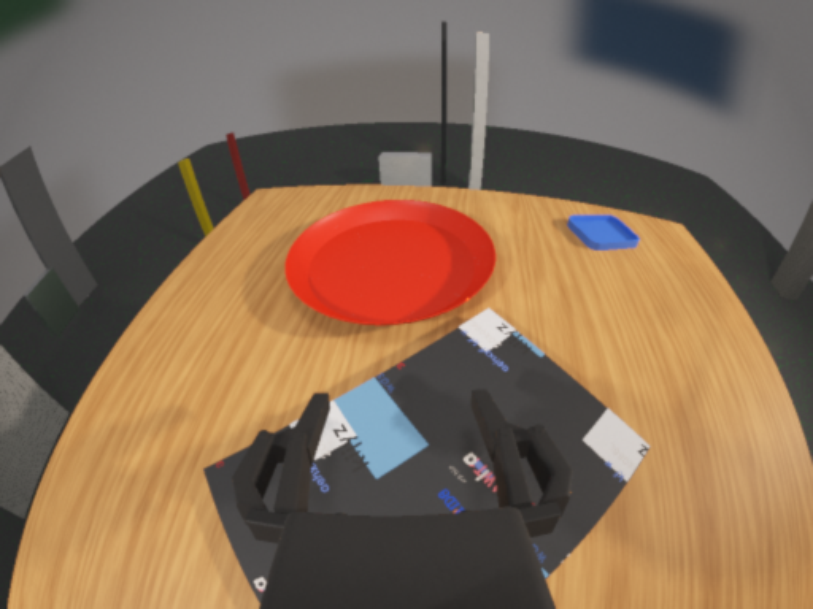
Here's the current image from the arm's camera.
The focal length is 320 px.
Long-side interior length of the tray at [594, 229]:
8.8 cm
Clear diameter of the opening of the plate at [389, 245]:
20.5 cm
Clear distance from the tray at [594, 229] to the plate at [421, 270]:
13.8 cm
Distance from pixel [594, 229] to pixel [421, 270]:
25.7 cm
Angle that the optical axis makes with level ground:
44°
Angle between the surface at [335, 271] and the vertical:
90°
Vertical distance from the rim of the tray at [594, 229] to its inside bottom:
0.8 cm
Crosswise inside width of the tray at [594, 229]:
6.2 cm
